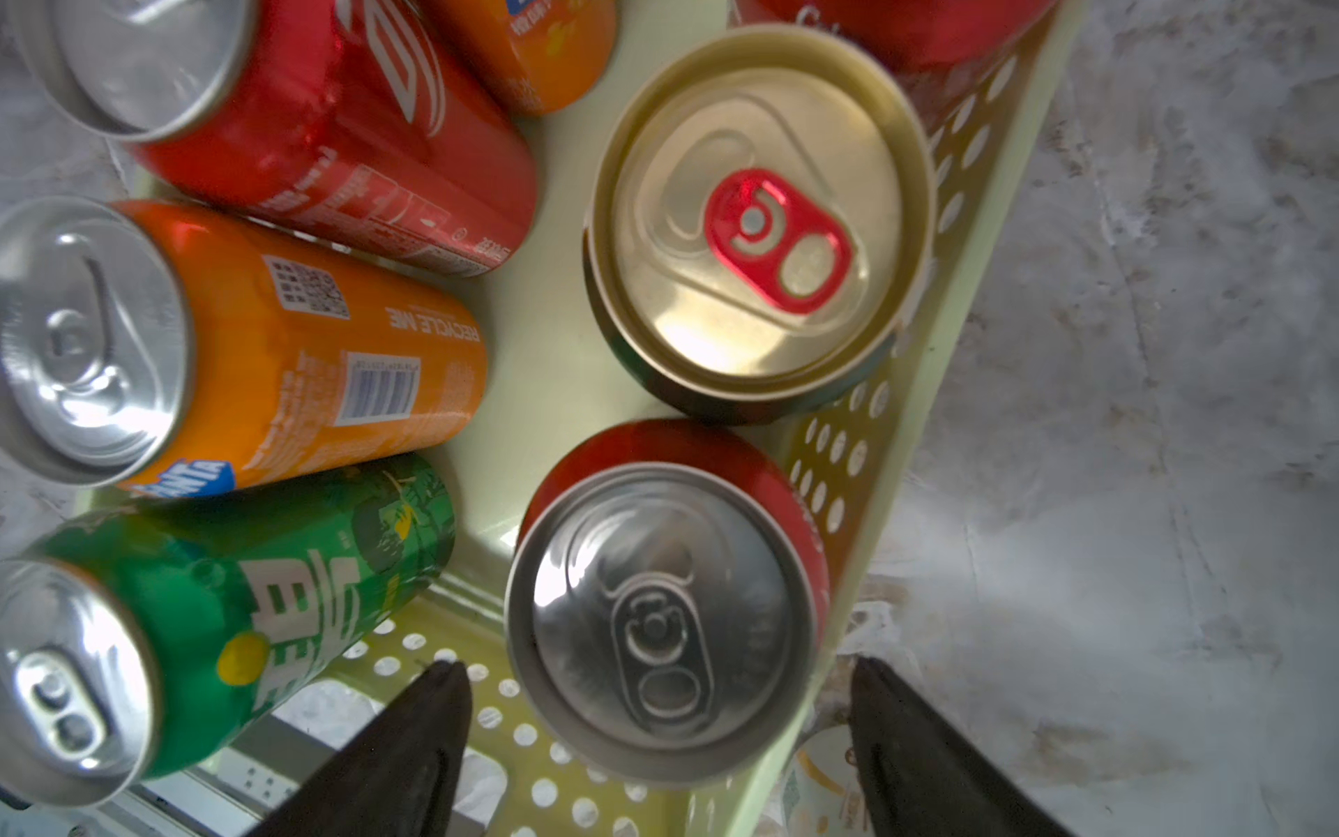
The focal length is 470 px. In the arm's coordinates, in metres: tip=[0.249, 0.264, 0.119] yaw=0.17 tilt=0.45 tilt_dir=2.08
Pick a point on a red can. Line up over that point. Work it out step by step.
Red can: pixel (667, 588)
Going straight down, the gripper lands at: (662, 684)
Offset right in the image ≈ 0.003 m
Offset up in the image ≈ 0.024 m
Image right, in the arm's axes = (cos(yaw), sin(yaw)) = (cos(0.17), sin(0.17)) = (0.986, 0.169)
Image up, in the arm's axes = (-sin(yaw), cos(yaw)) = (-0.169, 0.986)
Move = offset right · image right + offset up · image up = 0.003 · (0.986, 0.169) + 0.024 · (-0.169, 0.986) = (-0.001, 0.024) m
Goal = tip + move = (0.249, 0.264) + (-0.001, 0.024) = (0.248, 0.288) m
Distance to move = √((-0.001)² + 0.024²) = 0.024 m
Lined up to begin with (within 0.02 m)? 0.024 ≥ 0.02, so no
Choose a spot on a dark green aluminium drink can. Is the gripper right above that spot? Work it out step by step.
Dark green aluminium drink can: pixel (174, 612)
Going straight down, the gripper lands at: (662, 684)
Offset right in the image ≈ -0.109 m
Offset up in the image ≈ 0.009 m
Image right, in the arm's axes = (cos(yaw), sin(yaw)) = (cos(0.17), sin(0.17)) = (0.986, 0.169)
Image up, in the arm's axes = (-sin(yaw), cos(yaw)) = (-0.169, 0.986)
Move = offset right · image right + offset up · image up = -0.109 · (0.986, 0.169) + 0.009 · (-0.169, 0.986) = (-0.109, -0.010) m
Goal = tip + move = (0.249, 0.264) + (-0.109, -0.010) = (0.140, 0.254) m
Distance to move = √((-0.109)² + (-0.010)²) = 0.109 m
Lined up (within 0.02 m)? 0.109 ≥ 0.02, so no
